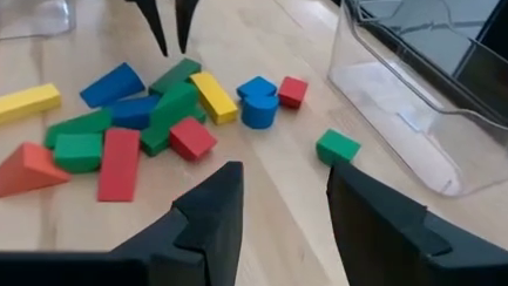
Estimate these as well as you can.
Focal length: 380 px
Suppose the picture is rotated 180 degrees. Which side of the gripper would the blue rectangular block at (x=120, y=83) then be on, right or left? right
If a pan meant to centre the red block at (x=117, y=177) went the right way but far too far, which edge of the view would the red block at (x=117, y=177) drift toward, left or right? right
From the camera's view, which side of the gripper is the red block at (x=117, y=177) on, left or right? left
